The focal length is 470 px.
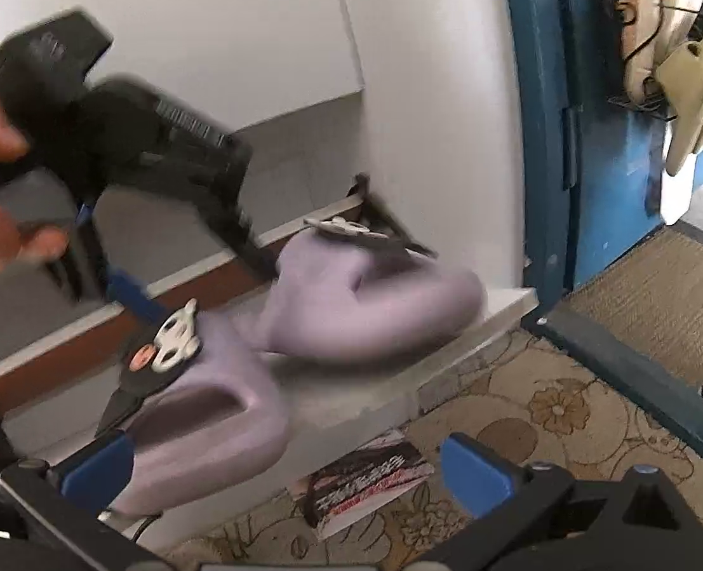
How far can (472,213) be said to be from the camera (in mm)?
548

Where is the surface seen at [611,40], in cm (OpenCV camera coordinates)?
(37.7, -34.8, 53.6)

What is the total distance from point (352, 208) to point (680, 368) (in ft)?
1.850

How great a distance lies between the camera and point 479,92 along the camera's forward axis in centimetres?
48.7

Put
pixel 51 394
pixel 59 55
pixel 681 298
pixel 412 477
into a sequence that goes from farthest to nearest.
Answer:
pixel 681 298 > pixel 412 477 > pixel 51 394 > pixel 59 55

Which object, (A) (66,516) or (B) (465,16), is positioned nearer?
(A) (66,516)

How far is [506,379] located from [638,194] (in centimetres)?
44.1

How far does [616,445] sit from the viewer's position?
0.461 meters

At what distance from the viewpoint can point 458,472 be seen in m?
0.115

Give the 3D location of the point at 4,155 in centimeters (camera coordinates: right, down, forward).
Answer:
(-13.2, -5.5, 14.5)

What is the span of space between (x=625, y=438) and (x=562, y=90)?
420 mm

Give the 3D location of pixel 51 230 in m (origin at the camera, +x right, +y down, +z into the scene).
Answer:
(-0.119, -0.025, 0.164)

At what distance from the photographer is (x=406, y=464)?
49.0cm

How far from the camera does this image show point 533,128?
20.60 inches

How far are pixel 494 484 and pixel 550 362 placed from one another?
0.540 metres

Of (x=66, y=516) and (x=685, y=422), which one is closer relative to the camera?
(x=66, y=516)

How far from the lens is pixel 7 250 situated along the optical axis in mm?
149

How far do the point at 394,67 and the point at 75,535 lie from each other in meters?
0.445

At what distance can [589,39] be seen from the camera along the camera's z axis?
516 mm

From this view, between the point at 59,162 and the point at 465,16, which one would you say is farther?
the point at 465,16

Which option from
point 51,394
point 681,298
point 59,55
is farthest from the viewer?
point 681,298

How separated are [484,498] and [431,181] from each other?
17.01 inches

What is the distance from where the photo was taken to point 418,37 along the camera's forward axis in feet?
1.375
